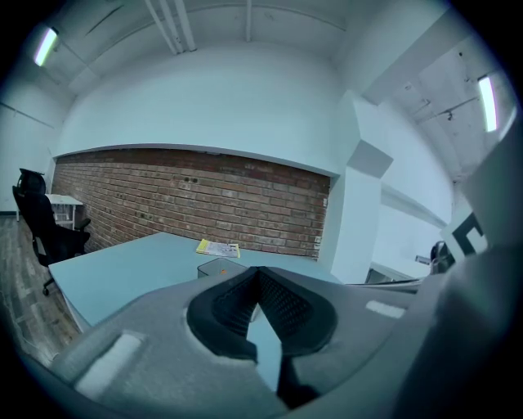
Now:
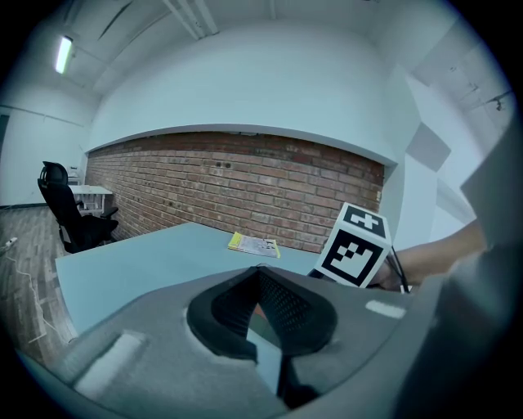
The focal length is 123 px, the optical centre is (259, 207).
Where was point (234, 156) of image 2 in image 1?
[200, 172]
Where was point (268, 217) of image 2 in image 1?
[230, 224]
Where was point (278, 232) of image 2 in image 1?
[239, 236]
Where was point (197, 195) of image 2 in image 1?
[167, 207]
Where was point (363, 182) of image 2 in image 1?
[310, 191]
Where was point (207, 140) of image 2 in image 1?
[177, 157]
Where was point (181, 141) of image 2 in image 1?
[153, 157]
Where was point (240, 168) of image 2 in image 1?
[206, 183]
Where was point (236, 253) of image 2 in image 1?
[204, 256]
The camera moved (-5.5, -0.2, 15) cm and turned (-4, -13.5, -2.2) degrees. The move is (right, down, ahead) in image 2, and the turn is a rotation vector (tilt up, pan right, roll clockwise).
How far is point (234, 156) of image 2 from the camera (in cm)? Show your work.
Same point in image 1: (200, 172)
Lens distortion: small
With the camera's turn undone = (200, 172) rotated by (4, 13.5, 2.2) degrees = (233, 164)
Disparity in y = 164 - 156 = 8 px, too small to triangulate
Estimated depth ≈ 77.7 cm
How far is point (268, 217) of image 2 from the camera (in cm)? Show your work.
Same point in image 1: (230, 224)
Lens distortion: small
With the camera's turn undone = (230, 224) rotated by (4, 13.5, 2.2) degrees = (259, 214)
Disparity in x = 259 - 268 = -9 px, too small to triangulate
Estimated depth ≈ 76.6 cm
